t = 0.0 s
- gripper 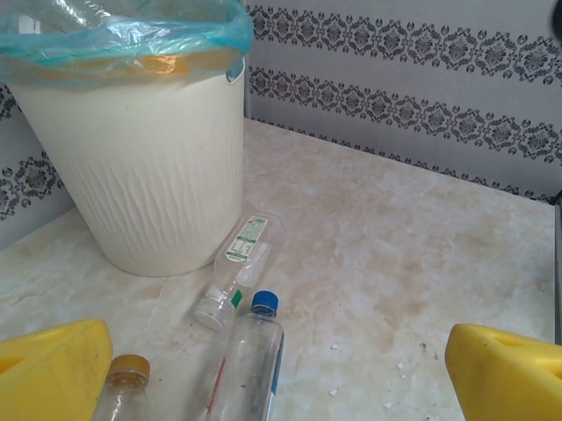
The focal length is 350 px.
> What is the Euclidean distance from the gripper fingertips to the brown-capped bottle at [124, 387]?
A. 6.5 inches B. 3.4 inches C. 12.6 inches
C
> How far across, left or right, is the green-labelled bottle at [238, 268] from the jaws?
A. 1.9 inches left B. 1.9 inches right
A
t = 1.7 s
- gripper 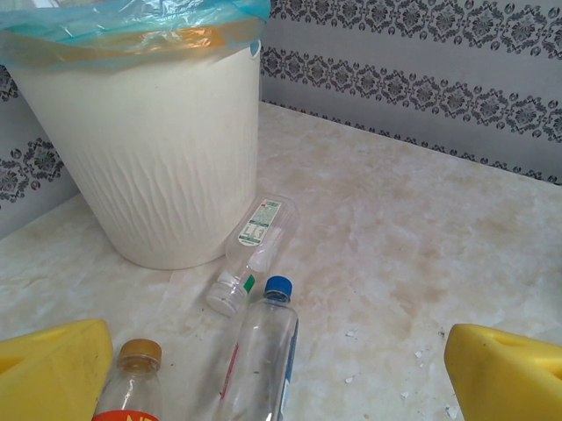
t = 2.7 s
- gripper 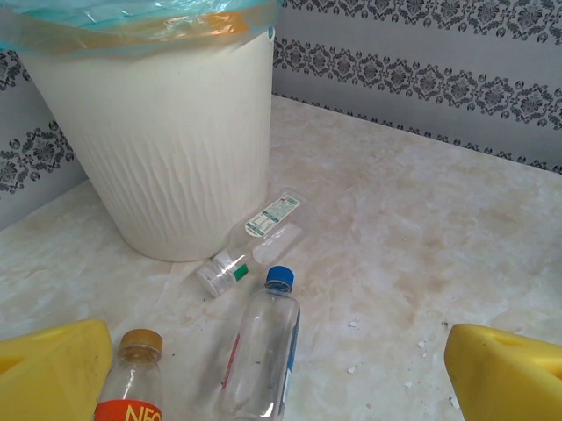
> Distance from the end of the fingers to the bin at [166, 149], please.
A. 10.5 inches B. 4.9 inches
A
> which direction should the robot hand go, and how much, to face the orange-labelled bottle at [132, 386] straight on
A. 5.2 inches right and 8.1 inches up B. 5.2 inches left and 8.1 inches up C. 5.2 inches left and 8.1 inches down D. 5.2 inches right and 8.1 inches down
C
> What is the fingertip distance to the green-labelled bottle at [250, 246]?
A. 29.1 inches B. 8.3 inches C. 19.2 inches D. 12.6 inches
D
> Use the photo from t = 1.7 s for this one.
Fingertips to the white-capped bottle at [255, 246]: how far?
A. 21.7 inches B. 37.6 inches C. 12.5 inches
C
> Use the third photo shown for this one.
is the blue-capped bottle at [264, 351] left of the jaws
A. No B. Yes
B
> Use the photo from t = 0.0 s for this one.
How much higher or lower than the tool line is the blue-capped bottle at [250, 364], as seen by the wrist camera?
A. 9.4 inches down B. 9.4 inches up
A
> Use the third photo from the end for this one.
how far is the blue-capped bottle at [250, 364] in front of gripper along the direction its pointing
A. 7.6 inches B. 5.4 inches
A
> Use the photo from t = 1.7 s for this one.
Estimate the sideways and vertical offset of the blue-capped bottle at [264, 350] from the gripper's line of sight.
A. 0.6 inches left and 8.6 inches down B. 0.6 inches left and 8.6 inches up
A
